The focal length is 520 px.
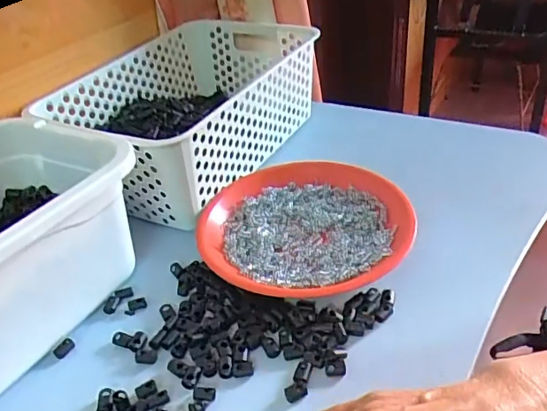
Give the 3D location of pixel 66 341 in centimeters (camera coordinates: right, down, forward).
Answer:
(-16.3, 10.7, 40.7)

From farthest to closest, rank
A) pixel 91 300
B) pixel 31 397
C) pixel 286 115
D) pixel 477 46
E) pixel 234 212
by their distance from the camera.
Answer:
pixel 477 46
pixel 286 115
pixel 234 212
pixel 91 300
pixel 31 397

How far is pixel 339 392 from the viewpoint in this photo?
0.356 meters

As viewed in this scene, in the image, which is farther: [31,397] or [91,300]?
[91,300]

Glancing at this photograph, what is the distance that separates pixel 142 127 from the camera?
556 millimetres

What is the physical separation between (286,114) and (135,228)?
222mm

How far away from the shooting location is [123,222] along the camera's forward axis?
448 millimetres

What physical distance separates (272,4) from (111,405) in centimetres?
52.6

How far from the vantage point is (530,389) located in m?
0.275

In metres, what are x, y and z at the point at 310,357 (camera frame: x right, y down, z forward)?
(0.027, 0.111, 0.377)

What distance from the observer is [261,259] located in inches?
17.95

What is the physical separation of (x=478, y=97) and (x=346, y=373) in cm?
206.6

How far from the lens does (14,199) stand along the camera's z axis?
495 millimetres

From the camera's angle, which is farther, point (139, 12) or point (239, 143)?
point (139, 12)

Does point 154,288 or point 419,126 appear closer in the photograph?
point 154,288

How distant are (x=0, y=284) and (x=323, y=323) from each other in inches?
9.03

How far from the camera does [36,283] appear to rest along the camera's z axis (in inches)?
14.34

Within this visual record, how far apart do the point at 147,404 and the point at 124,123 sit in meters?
0.319

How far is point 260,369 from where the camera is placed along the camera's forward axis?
0.375 meters

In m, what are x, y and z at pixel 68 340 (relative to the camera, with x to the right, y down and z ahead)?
(-0.162, 0.106, 0.408)

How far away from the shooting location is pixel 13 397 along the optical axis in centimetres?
37.2

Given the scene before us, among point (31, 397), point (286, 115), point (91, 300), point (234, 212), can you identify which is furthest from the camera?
point (286, 115)

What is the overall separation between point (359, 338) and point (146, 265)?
207 mm
